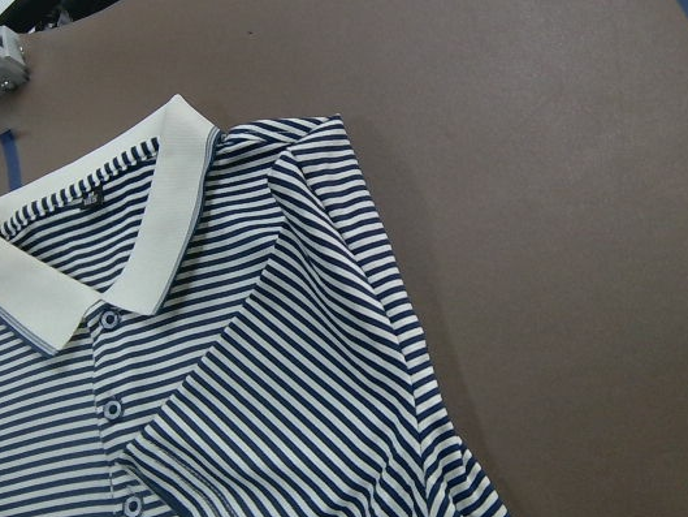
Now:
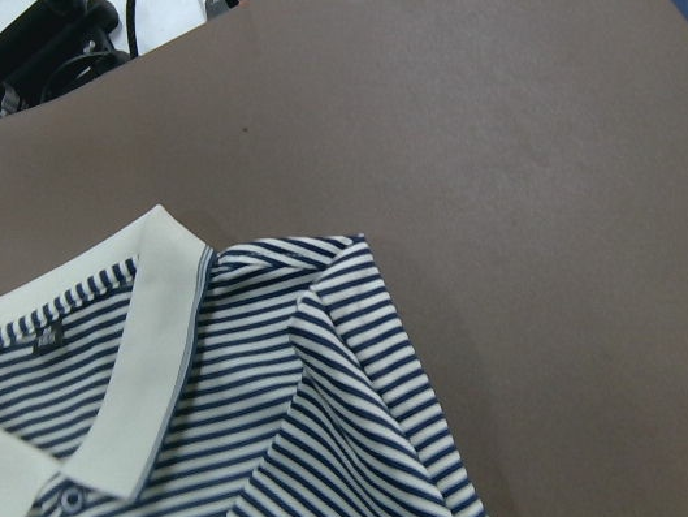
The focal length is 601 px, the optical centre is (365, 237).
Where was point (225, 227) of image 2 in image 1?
[231, 112]
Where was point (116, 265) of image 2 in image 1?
[144, 142]
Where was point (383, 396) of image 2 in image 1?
[344, 235]
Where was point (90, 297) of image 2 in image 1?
[124, 168]
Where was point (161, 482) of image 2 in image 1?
[176, 307]
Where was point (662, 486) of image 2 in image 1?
[561, 306]
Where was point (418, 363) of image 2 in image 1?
[376, 214]
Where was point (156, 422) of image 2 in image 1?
[172, 261]
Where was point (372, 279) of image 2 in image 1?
[342, 148]
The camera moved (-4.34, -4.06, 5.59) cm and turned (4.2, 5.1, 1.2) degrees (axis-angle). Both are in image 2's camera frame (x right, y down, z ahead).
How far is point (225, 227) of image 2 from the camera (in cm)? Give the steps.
Match in image 1: (231, 112)
Lens distortion: small
Corrected for the turn = (231, 112) rotated by (-4.2, -5.1, -1.2) degrees = (173, 158)
Parallax in y = 158 - 227 = -69 px
Pixels from centre = 158 - 237 = -79 px
Depth = (focal length * move down - pixels from centre * move ahead) / parallax = (601 * (-4.06) - (-79) * 5.59) / (-69) = (-2440.06 - (-441.61)) / (-69) = -1998.45 / (-69) = 29.0 cm
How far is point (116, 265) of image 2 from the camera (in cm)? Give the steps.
Match in image 1: (144, 142)
Lens distortion: small
Corrected for the turn = (144, 142) rotated by (-4.2, -5.1, -1.2) degrees = (82, 189)
Parallax in y = 189 - 265 = -76 px
Pixels from centre = 189 - 237 = -48 px
Depth = (focal length * move down - pixels from centre * move ahead) / parallax = (601 * (-4.06) - (-48) * 5.59) / (-76) = (-2440.06 - (-268.32)) / (-76) = -2171.74 / (-76) = 28.6 cm
